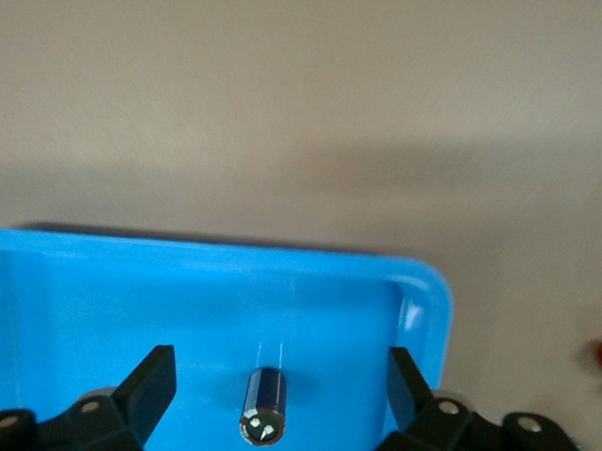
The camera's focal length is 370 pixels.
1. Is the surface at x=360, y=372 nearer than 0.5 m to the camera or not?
Yep
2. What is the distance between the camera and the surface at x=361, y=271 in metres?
0.230
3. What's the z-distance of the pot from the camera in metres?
Pot not found
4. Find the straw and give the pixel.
No straw in view
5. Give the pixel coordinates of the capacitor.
x=264, y=405
